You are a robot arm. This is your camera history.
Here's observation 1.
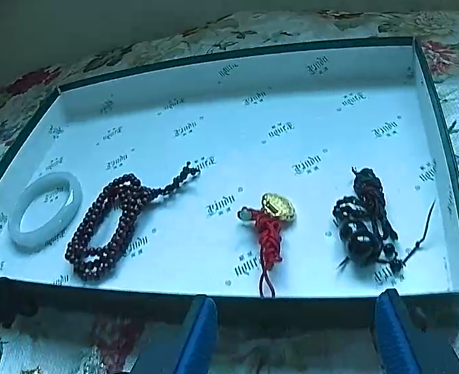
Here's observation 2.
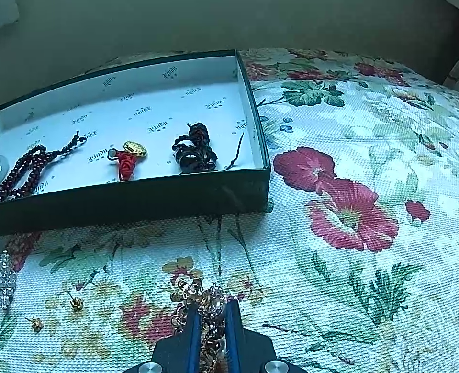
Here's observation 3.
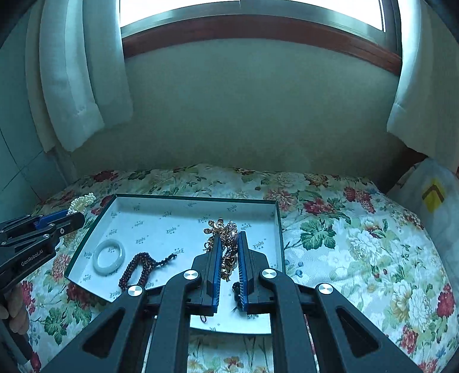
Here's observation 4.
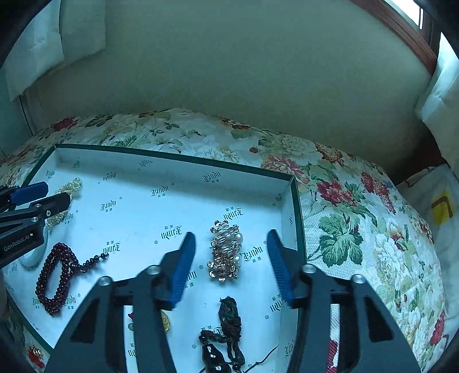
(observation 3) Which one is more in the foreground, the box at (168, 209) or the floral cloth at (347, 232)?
The floral cloth.
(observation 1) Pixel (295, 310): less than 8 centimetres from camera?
Nope.
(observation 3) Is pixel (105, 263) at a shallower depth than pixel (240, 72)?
Yep.
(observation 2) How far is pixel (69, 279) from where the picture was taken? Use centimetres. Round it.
15 centimetres.
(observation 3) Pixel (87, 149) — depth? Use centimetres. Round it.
53 centimetres.
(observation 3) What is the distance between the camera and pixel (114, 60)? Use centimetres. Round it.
31 centimetres.
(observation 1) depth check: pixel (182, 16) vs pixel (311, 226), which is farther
Pixel (182, 16).
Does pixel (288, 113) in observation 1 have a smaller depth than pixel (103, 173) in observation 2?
Nope.
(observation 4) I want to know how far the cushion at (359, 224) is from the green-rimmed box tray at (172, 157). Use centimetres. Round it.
23 centimetres.
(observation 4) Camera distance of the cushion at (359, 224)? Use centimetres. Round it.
18 centimetres.
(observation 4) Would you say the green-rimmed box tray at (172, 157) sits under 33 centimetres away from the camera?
Yep.
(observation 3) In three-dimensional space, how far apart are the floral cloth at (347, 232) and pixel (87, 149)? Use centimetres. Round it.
83 centimetres.
